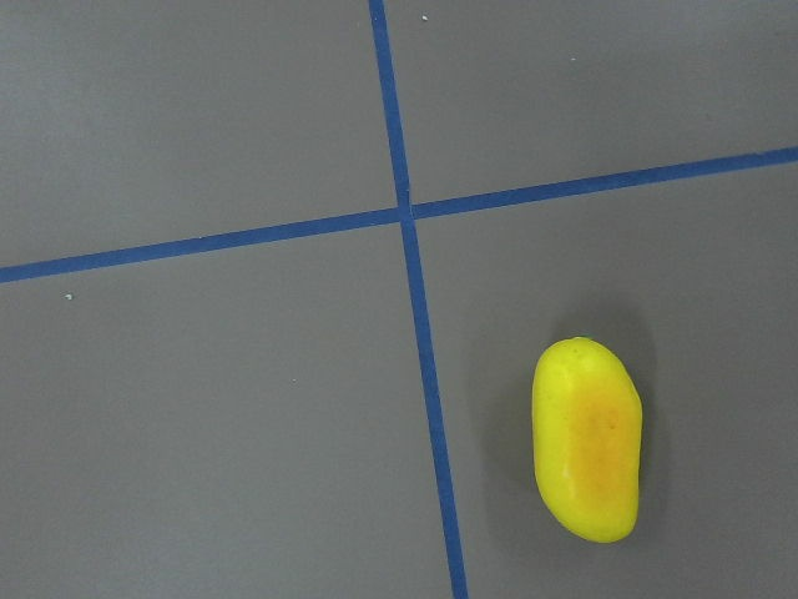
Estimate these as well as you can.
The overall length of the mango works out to 11.7 cm.
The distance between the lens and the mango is 32.6 cm.
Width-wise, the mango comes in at 6.0 cm.
